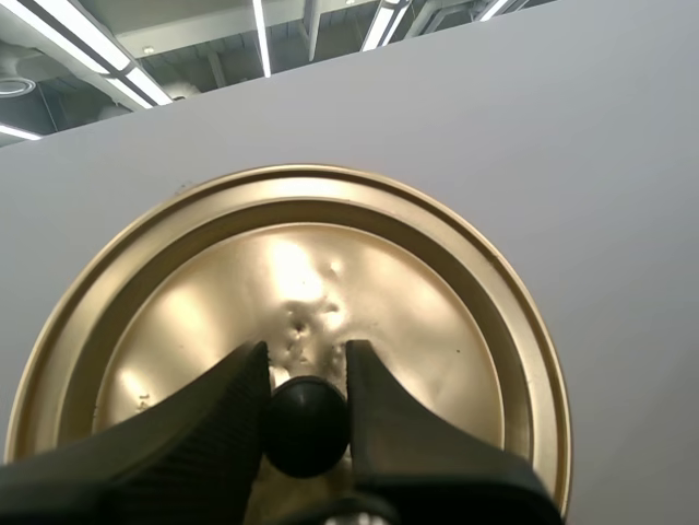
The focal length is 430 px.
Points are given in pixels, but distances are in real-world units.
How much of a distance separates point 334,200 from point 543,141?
32.0 cm

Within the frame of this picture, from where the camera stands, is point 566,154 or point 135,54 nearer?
point 566,154

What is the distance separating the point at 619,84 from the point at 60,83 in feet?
11.967

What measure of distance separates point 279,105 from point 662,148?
1.267ft

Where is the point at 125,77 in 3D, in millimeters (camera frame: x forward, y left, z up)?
(2459, 1358, 1076)

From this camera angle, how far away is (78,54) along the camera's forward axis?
215.4 centimetres

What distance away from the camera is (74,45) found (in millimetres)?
2090

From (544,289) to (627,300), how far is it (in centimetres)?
10.0

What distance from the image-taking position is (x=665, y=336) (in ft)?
1.516

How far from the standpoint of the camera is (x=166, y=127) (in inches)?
14.07

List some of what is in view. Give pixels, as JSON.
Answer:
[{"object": "lid", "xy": [295, 273]}]

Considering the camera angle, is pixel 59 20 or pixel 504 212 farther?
pixel 59 20

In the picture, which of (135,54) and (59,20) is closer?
(59,20)

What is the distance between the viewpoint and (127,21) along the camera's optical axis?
2.405m

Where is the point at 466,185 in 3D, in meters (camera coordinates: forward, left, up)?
(0.403, -0.104, 0.072)

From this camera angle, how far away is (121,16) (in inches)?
93.12

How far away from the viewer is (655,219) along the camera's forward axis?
0.440 m

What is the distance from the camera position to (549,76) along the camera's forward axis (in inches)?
15.85
